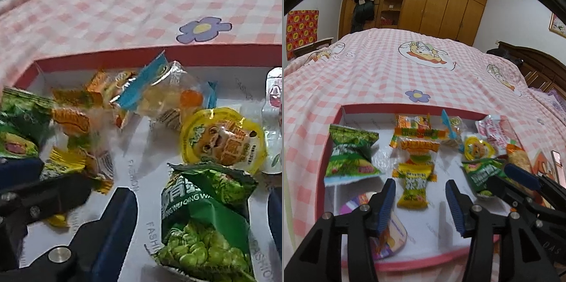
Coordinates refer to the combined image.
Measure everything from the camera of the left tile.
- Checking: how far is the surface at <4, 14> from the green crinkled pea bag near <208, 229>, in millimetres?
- Approximately 635 millimetres.
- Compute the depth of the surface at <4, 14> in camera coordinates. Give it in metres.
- 0.574 metres, roughly.
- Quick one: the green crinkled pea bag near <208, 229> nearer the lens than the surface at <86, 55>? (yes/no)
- yes
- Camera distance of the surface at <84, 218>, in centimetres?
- Its depth is about 17.2 centimetres.
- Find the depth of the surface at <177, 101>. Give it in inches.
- The camera is 6.7 inches from the surface at <177, 101>.
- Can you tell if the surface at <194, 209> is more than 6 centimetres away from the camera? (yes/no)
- yes
